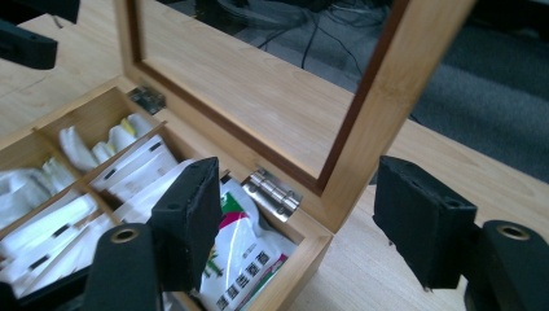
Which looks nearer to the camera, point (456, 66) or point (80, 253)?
point (80, 253)

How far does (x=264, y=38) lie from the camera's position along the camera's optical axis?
1.560 meters

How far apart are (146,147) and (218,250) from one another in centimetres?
9.4

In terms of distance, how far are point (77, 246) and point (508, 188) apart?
1.177 ft

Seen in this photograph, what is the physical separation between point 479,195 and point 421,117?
106.8 cm

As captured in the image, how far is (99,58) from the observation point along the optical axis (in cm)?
38.6

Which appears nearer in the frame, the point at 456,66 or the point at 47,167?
the point at 47,167

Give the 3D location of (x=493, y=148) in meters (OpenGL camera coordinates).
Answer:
(0.877, 0.032, -1.108)

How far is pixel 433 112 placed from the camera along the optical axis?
1.228 meters

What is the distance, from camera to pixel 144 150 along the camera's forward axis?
20.7 cm

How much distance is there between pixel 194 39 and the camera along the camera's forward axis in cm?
41.2

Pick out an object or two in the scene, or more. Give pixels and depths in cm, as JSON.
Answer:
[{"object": "green-printed sachet", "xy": [242, 258], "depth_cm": 17.3}]

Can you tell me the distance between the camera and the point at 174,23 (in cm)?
43.7

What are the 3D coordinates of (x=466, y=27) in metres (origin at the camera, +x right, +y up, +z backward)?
(1.120, 0.744, -1.614)

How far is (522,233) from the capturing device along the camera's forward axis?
62mm

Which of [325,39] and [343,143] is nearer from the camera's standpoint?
[343,143]

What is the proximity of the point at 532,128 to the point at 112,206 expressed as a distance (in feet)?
5.042

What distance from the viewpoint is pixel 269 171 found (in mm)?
180
